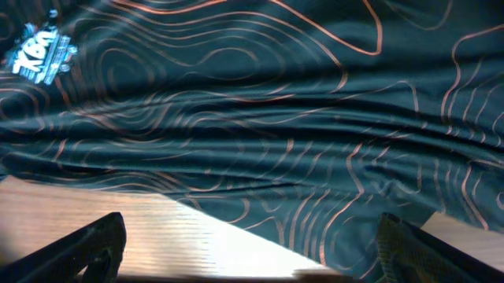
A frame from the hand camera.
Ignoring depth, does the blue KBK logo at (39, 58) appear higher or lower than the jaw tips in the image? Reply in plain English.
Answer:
In the image, the blue KBK logo at (39, 58) appears higher than the jaw tips.
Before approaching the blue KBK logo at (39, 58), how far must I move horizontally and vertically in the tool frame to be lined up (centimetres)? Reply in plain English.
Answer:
The sideways and vertical offset from the gripper's axis to the blue KBK logo at (39, 58) is 21.5 cm left and 4.0 cm up.
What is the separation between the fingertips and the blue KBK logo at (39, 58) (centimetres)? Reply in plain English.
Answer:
The gap from the gripper tips to the blue KBK logo at (39, 58) is around 29.4 cm.
